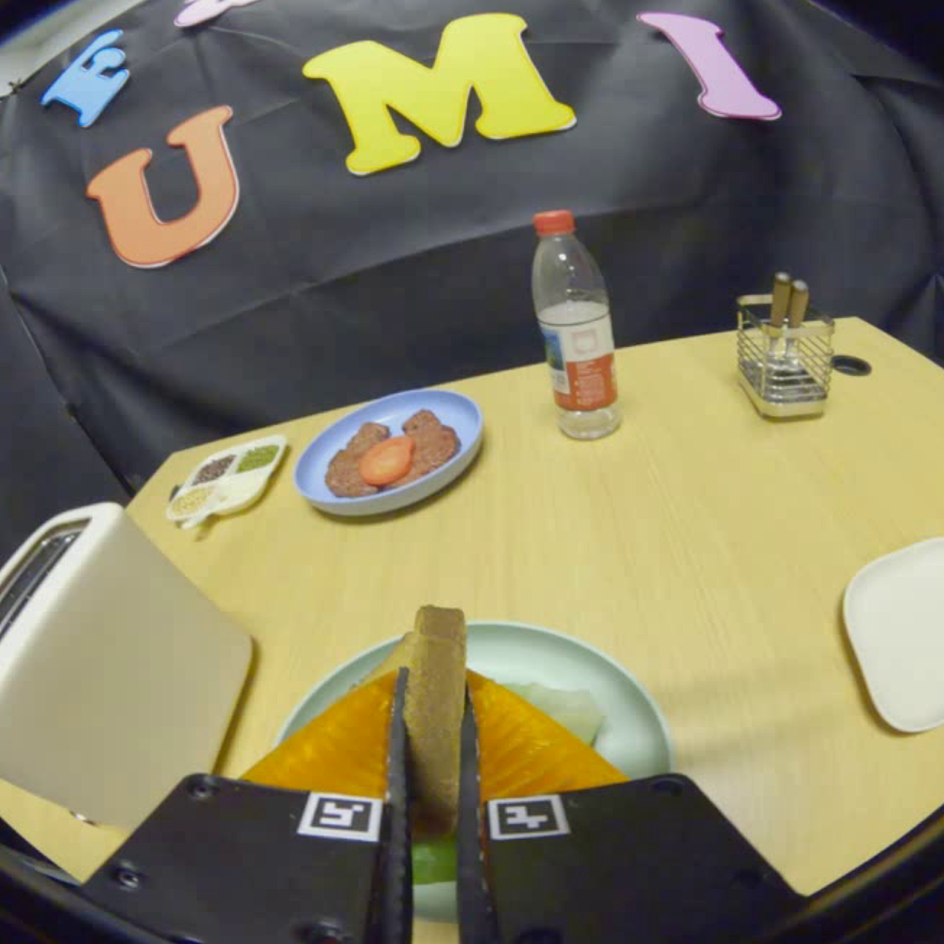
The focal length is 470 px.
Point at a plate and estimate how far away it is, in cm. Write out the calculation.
Position in the image: (457, 412)
Edges: (300, 489), (481, 417)
Span in pixels = sqrt((481 - 300)^2 + (489 - 417)^2) = 195 px
Physical span ≈ 21.3 cm
Depth = focal length * physical span / span in pixels = 470 * 21.3 / 195 = 51.3 cm
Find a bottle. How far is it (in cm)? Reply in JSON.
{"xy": [565, 275], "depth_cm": 34.0}
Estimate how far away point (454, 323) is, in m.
0.702
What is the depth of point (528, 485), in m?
0.409
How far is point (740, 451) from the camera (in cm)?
35.4
